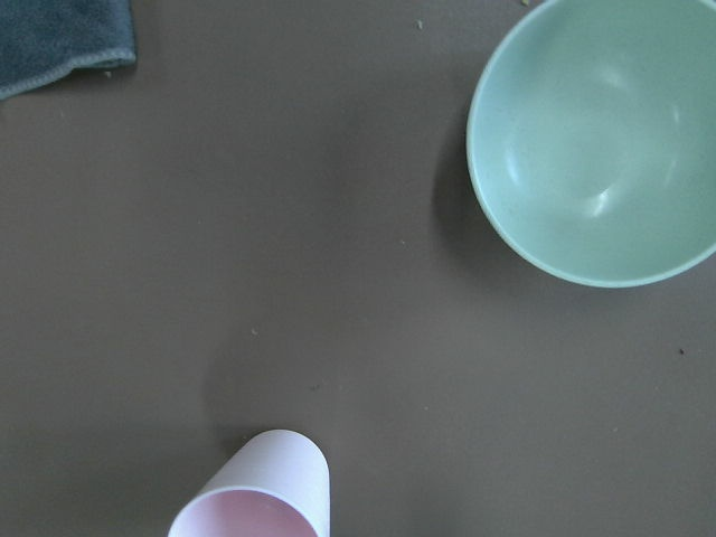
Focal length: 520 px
Estimate how far the surface at (324, 425) lies from the surface at (678, 145) in the physical scene. In mm, please. A rough figure will do.
The distance is about 246 mm.

What distance separates the surface at (245, 347) from the camera, in mm? A rough figure will do.
It's about 312 mm away.

Where along the depth axis is the surface at (237, 385), counting from the camera, in mm? A rough figure will do.
Looks like 315 mm.

Find the distance between the surface at (335, 399) and the camera. In mm, please. A rough figure will do.
Maybe 312 mm.

What's the z-distance of the surface at (408, 413) from the camera, in mm? A rough figure will do.
It's about 310 mm away.

Give me the range from the camera to the surface at (620, 195). In mm, please. A rough figure will do.
Roughly 274 mm.

Which has the lower depth value, the surface at (324, 425) or the surface at (678, 145)?
The closer one is the surface at (678, 145).

